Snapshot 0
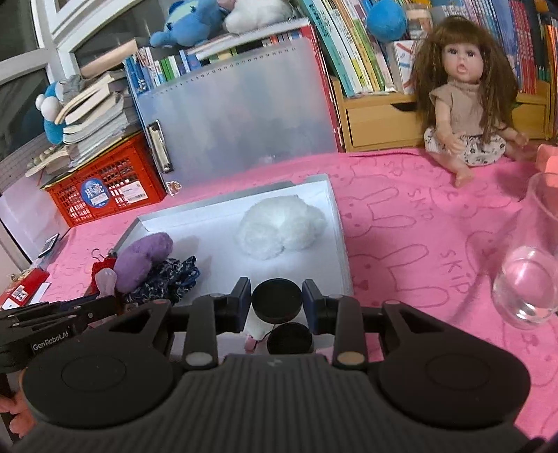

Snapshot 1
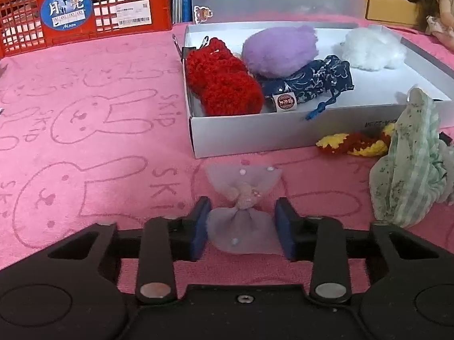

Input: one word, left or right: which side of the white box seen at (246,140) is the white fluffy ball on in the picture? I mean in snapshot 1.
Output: right
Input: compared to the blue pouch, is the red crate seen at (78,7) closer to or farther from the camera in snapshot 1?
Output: farther
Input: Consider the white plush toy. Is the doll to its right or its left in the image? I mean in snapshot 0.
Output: right
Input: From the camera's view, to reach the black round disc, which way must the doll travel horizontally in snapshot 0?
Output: left
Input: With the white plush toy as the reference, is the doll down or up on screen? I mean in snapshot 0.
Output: up
